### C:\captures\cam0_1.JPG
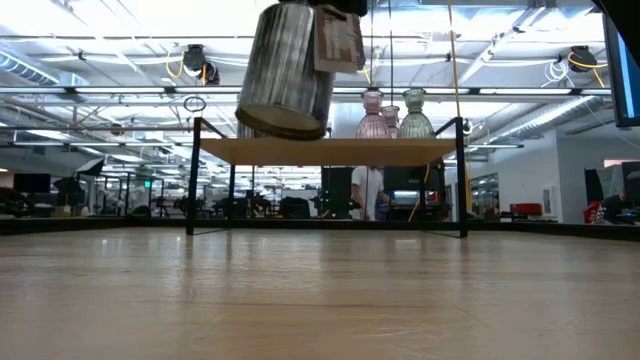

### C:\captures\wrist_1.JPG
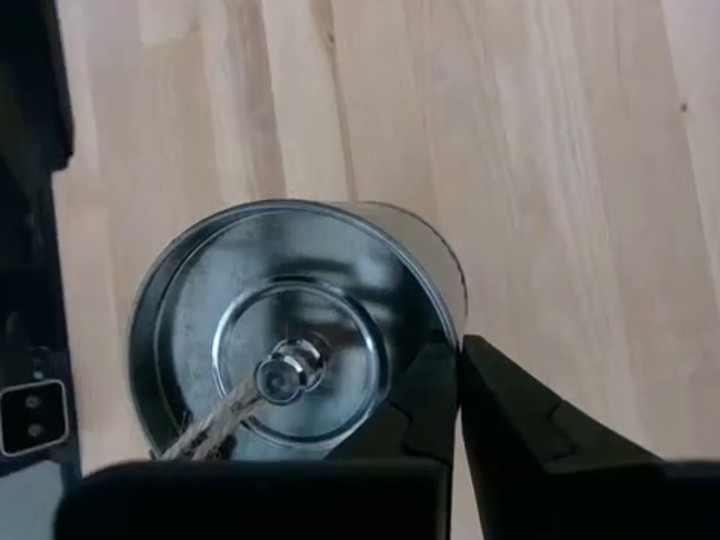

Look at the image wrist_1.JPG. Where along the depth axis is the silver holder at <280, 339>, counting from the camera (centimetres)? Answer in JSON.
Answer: {"result_cm": 11.7}
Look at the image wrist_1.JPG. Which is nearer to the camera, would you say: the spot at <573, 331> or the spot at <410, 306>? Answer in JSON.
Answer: {"result": "spot at <410, 306>"}
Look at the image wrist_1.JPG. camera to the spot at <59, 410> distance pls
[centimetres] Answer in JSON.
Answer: {"result_cm": 35.7}
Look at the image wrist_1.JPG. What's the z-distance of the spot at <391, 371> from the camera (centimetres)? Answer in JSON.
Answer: {"result_cm": 11.2}
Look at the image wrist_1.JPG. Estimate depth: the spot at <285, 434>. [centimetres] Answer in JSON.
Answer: {"result_cm": 11.9}
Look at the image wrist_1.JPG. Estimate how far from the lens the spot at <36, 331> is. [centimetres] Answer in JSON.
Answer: {"result_cm": 37.0}
